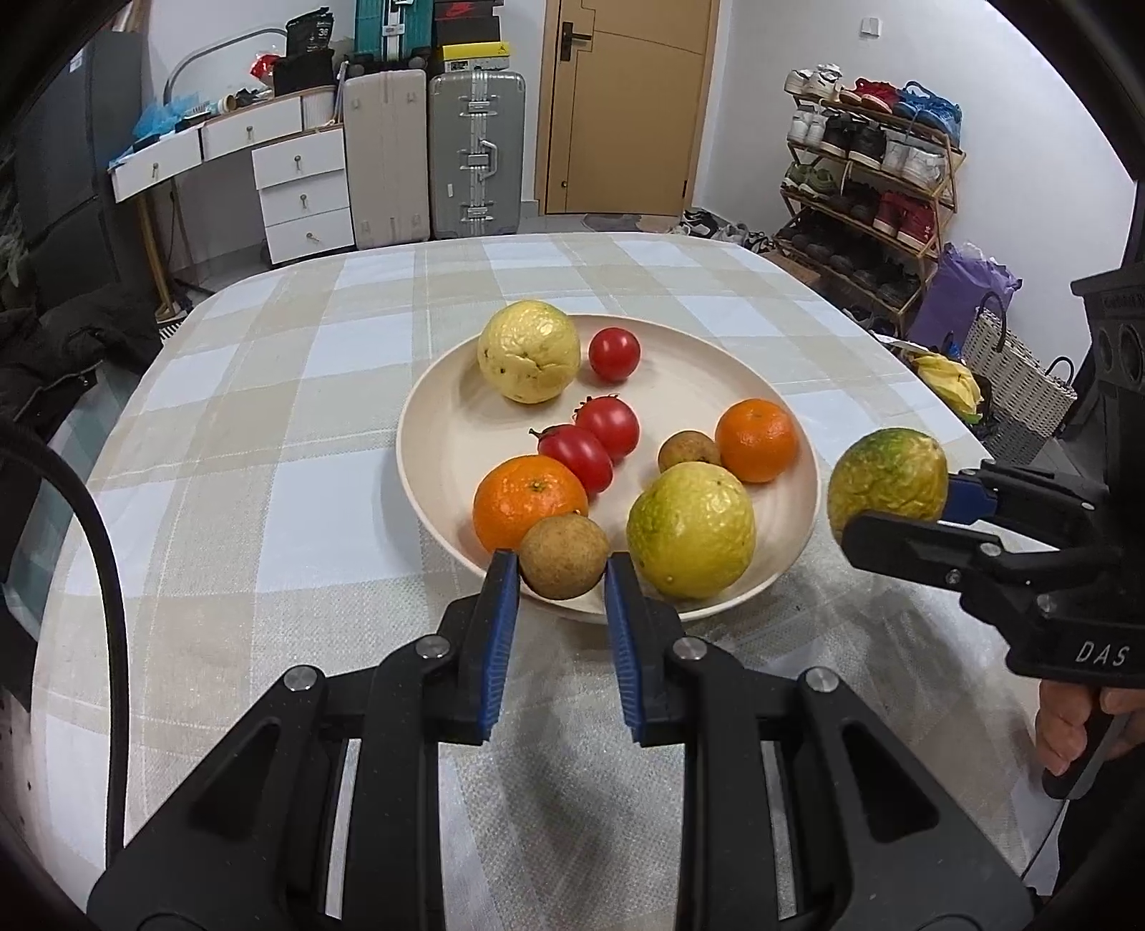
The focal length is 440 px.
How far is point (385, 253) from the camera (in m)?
0.47
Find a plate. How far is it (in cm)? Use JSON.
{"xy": [704, 370], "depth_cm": 29.1}
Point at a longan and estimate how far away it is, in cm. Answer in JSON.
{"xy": [564, 557], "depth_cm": 12.2}
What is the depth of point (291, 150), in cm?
122.1
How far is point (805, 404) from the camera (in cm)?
30.5
